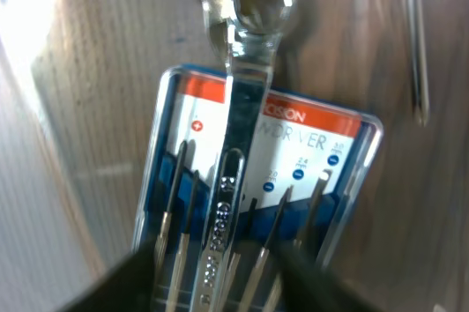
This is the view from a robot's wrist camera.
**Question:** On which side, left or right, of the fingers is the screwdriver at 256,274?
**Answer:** Right.

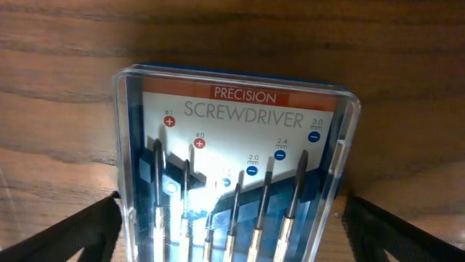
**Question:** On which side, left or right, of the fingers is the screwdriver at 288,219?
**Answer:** Right.

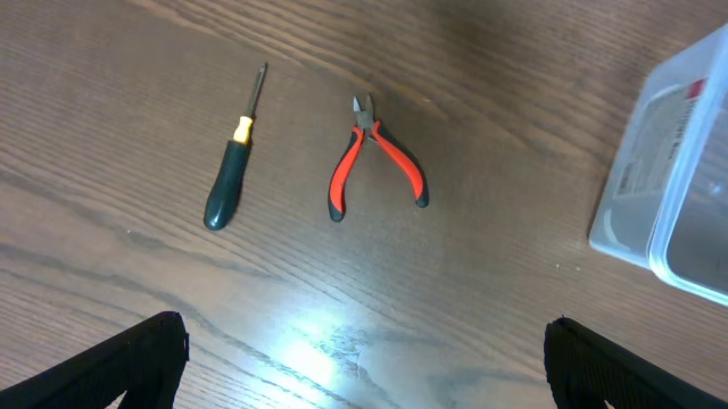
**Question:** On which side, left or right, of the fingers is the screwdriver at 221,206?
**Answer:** Left.

